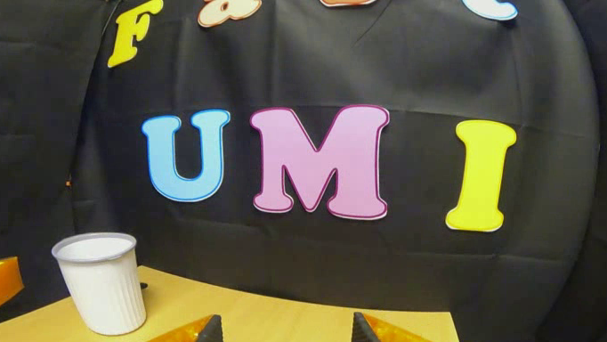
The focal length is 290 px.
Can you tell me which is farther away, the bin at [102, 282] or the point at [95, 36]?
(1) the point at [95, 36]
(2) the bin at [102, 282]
1
